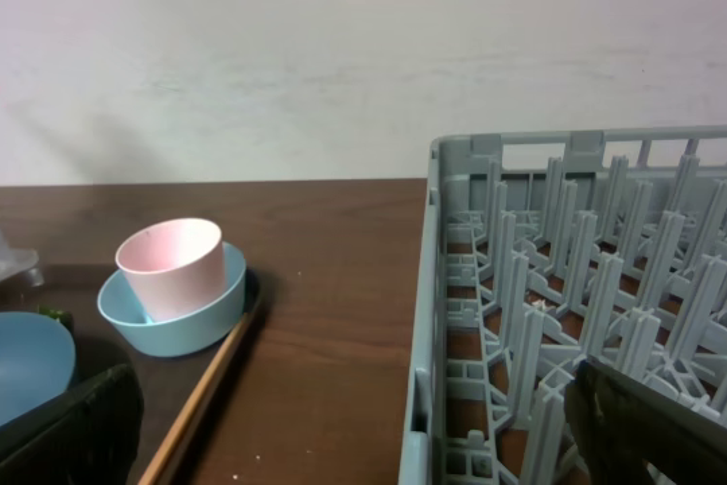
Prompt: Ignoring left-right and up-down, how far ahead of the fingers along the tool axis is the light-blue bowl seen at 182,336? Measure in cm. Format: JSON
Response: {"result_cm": 19.2}

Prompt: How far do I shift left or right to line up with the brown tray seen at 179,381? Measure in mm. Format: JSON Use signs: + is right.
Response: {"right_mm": -125}

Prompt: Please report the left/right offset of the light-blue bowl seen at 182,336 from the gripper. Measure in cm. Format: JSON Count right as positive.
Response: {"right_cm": -12.3}

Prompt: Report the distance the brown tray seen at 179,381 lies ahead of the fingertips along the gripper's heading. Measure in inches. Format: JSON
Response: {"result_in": 6.9}

